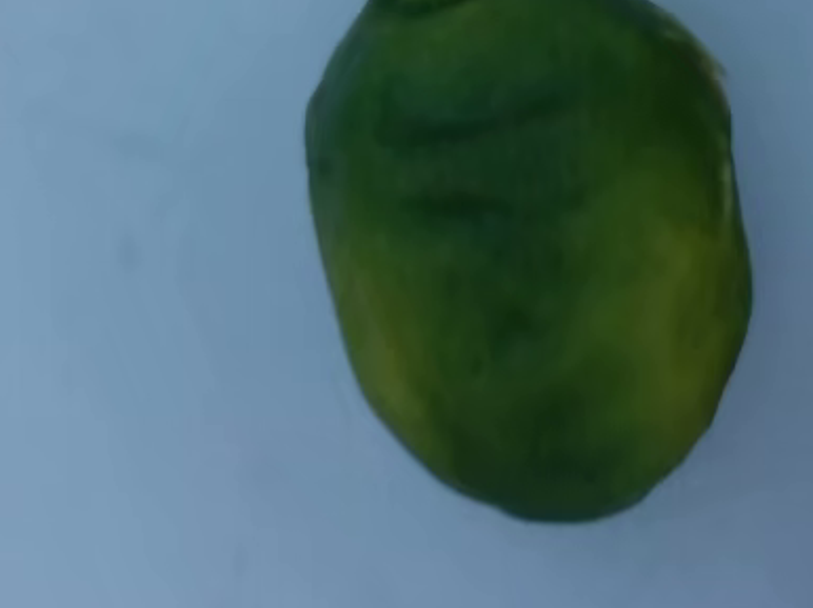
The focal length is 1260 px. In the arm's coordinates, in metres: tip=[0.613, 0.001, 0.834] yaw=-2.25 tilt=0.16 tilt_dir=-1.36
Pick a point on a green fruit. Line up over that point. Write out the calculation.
Green fruit: at (527, 240)
Spot straight below the gripper: (333, 176)
Offset right in the picture ≈ 0.028 m
Offset up in the picture ≈ -0.007 m
Picture right, in the arm's axes = (cos(yaw), sin(yaw)) = (cos(-2.25), sin(-2.25)) = (-0.628, -0.778)
Picture up, in the arm's axes = (-sin(yaw), cos(yaw)) = (0.778, -0.628)
Move = offset right · picture right + offset up · picture up = 0.028 · (-0.628, -0.778) + (-0.007) · (0.778, -0.628) = (-0.023, -0.017) m
Target = tip + move = (0.613, 0.001) + (-0.023, -0.017) = (0.590, -0.016) m
Length of the move = √((-0.023)² + (-0.017)²) = 0.029 m
Lined up already (within 0.02 m)? 0.029 ≥ 0.02, so no
